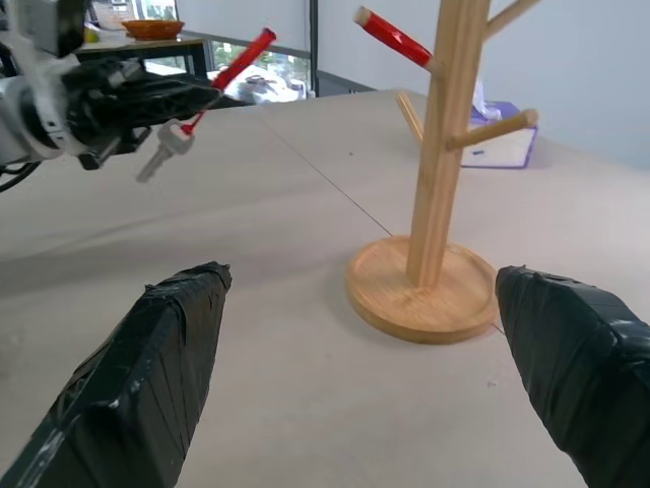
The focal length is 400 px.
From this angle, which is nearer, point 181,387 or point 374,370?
point 181,387

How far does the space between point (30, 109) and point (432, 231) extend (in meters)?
0.287

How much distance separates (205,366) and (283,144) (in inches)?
22.41

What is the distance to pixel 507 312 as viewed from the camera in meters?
0.095

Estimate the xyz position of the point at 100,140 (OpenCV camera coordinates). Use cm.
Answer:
(-15.4, -7.2, 27.9)

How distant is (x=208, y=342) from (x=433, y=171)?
0.208 meters

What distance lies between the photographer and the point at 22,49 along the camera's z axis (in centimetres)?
25.1

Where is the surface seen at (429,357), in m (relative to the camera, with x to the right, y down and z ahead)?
(0.074, 0.077, 0.270)

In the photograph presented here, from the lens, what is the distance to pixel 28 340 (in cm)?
28.7

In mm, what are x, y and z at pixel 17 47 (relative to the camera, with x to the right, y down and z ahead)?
(-191, -124, 250)

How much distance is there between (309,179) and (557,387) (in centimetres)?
46.0

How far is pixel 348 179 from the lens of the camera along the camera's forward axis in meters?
0.514

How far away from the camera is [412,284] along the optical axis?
1.030ft

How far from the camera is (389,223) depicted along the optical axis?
419 millimetres

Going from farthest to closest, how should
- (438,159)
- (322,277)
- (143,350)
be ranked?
(322,277) > (438,159) > (143,350)

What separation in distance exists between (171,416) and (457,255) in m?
0.309

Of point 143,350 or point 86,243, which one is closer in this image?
point 143,350

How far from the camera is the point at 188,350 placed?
7.5 centimetres

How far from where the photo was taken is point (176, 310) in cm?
7.2

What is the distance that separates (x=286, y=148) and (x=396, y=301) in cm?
37.9

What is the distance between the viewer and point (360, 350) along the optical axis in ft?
0.920

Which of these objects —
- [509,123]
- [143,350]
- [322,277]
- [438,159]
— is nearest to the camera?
[143,350]

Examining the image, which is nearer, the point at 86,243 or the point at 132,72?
the point at 132,72
